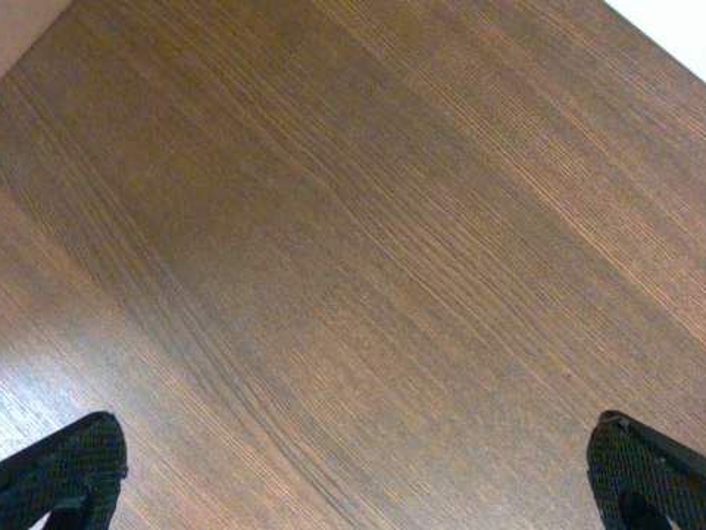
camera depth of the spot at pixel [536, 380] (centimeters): 34
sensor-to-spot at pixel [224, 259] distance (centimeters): 37
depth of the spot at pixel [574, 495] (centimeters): 33
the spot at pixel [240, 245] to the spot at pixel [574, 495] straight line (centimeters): 30
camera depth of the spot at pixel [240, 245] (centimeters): 37
